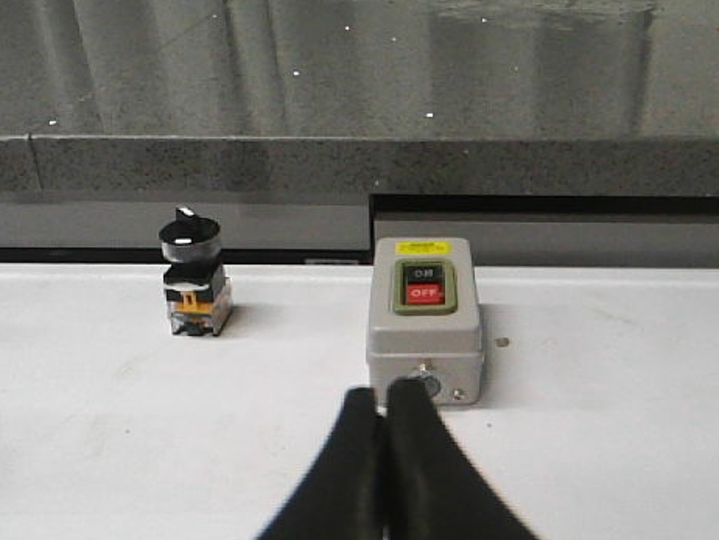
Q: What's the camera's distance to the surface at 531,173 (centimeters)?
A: 49.5 cm.
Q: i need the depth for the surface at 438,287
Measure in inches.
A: 16.1 in.
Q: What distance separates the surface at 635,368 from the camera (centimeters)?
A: 43.0 cm.
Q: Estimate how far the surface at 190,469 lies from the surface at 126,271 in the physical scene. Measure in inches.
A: 8.4 in.
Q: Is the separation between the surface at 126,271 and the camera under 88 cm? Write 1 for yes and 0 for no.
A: 1
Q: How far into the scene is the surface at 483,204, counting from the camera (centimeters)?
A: 53.2 cm.
